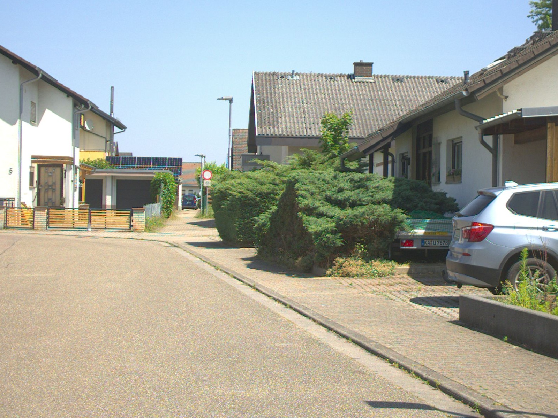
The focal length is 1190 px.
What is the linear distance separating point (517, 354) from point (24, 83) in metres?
39.5

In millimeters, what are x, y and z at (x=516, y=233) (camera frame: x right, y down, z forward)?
(3117, 327, 15665)

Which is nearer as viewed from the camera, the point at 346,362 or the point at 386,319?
the point at 346,362

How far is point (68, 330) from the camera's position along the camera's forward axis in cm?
1315

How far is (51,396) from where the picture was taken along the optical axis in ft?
29.0

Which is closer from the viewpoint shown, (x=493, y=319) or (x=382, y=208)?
(x=493, y=319)

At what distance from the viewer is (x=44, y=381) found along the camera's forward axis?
9.61 metres

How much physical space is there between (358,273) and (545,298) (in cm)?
841

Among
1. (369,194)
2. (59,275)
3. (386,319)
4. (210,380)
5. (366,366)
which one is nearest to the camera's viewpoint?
(210,380)

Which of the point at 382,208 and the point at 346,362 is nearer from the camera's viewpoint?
the point at 346,362

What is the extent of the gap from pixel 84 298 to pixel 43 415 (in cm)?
893

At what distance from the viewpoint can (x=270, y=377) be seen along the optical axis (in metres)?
10.2

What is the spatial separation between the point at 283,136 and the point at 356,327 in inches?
1441

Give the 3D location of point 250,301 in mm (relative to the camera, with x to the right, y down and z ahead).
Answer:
(-416, 1339, 17497)

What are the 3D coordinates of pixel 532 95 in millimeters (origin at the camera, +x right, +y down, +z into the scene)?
(4698, -2096, 22107)

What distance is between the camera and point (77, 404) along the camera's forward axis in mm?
8590

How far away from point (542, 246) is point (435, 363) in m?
4.99

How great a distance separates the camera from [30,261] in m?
25.9

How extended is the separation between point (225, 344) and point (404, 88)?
4357 centimetres

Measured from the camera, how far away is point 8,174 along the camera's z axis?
48646 mm

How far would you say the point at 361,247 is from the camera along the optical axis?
2425cm

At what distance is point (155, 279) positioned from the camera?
2130cm

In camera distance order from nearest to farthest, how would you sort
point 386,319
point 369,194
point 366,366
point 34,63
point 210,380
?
1. point 210,380
2. point 366,366
3. point 386,319
4. point 369,194
5. point 34,63
